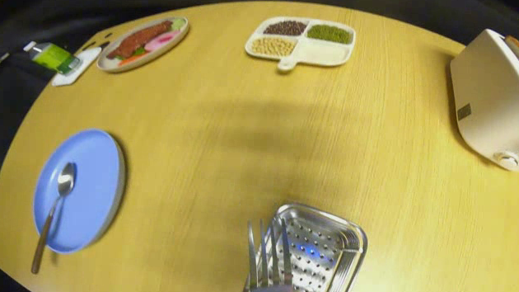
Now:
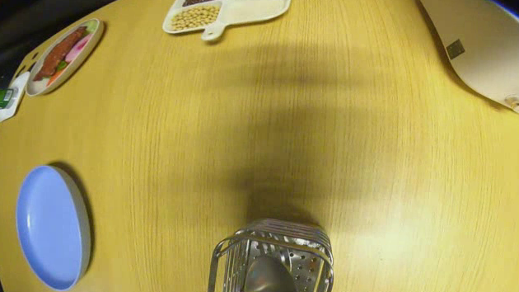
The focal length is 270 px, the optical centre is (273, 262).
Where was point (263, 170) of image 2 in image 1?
[299, 184]
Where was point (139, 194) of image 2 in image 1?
[181, 182]
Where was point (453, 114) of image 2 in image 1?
[452, 166]
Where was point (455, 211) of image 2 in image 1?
[444, 240]
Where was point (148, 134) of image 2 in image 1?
[207, 134]
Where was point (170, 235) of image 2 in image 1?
[198, 223]
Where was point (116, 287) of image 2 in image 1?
[120, 266]
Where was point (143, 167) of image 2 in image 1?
[193, 161]
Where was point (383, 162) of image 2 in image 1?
[394, 194]
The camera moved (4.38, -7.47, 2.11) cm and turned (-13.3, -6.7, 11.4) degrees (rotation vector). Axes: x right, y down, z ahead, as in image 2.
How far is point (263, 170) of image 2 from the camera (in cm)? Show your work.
Same point in image 1: (299, 184)
Lens distortion: too large to triangulate
Estimated depth ≈ 23.5 cm
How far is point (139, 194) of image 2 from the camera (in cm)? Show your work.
Same point in image 1: (181, 182)
Lens distortion: too large to triangulate
Estimated depth ≈ 27.2 cm
